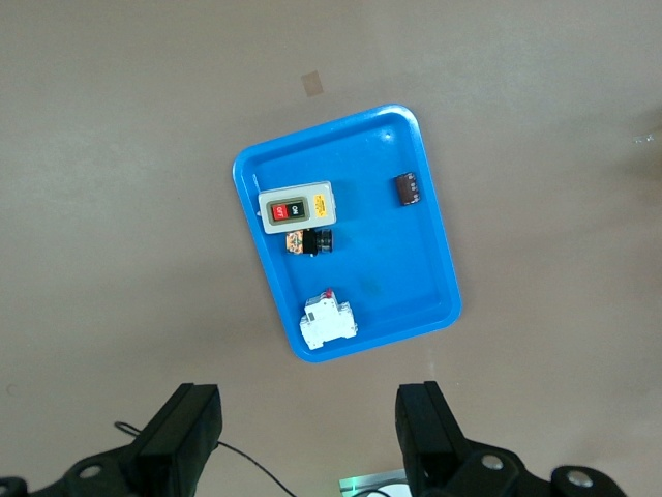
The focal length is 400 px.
- Ignore everything else; how wide is the blue tray at (389, 264)? No need to be exact.
- About 0.26m.
